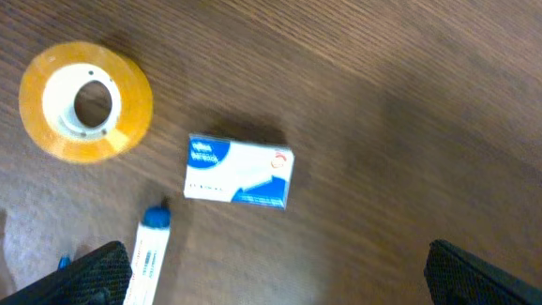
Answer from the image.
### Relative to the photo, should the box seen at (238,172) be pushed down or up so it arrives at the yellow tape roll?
Up.

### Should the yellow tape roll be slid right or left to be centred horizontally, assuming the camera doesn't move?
Right.

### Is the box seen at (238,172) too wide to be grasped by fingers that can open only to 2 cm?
Yep.

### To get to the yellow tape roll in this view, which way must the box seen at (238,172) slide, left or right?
Left.

